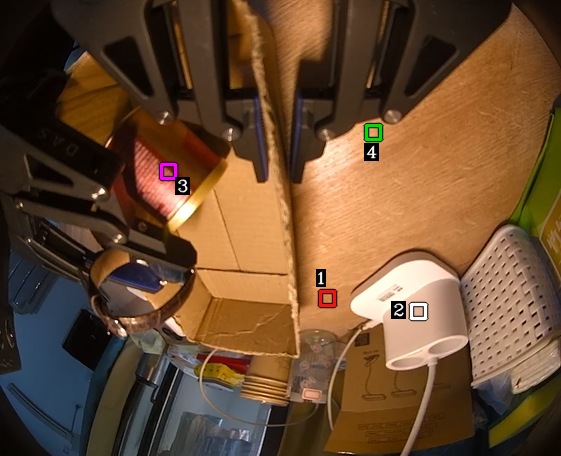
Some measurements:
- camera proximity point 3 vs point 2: Point 3
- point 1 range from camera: 220 mm
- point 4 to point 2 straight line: 156 mm
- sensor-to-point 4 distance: 110 mm
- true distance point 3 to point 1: 194 mm
